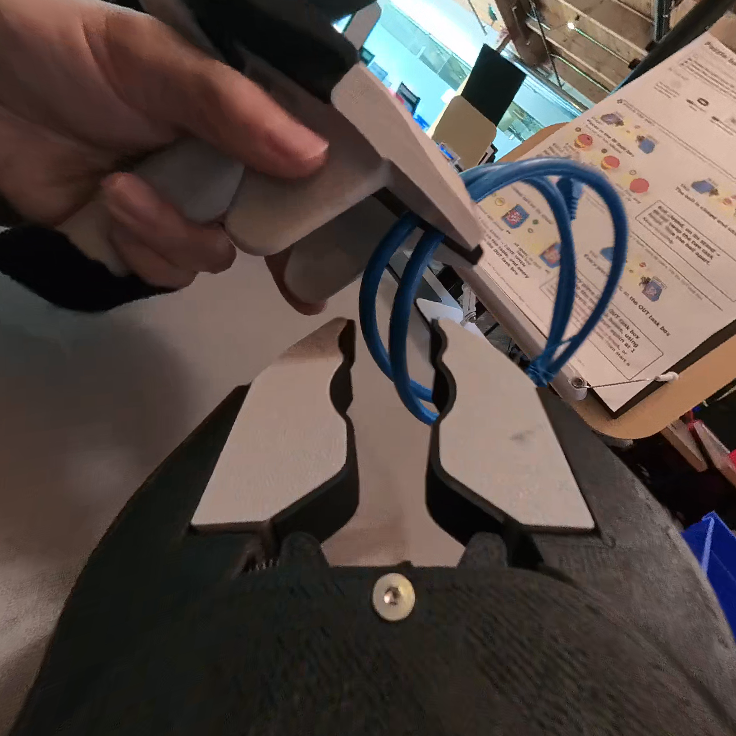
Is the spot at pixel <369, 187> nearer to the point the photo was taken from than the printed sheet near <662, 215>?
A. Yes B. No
A

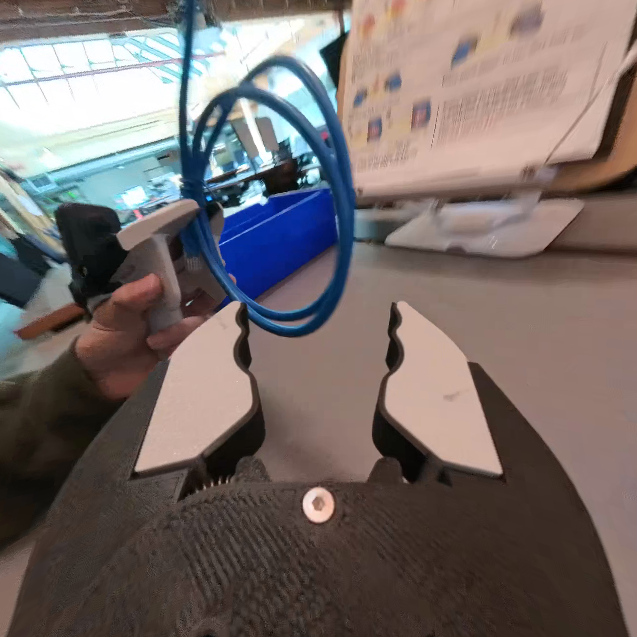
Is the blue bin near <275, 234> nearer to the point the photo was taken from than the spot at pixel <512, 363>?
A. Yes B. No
B

